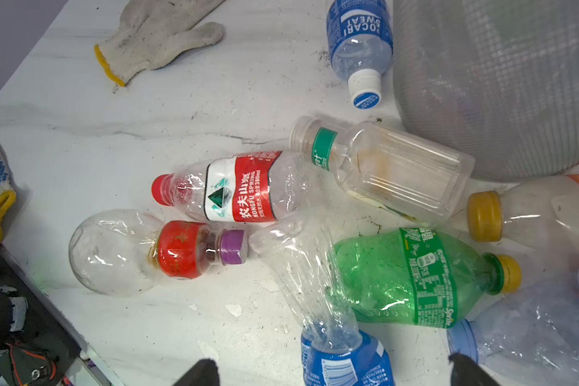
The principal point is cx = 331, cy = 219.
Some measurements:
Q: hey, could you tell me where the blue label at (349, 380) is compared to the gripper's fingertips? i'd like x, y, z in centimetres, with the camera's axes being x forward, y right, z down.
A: (9.7, 1.5, 5.8)
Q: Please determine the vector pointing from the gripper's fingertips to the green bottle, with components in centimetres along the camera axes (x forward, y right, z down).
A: (11.0, 6.6, -0.8)
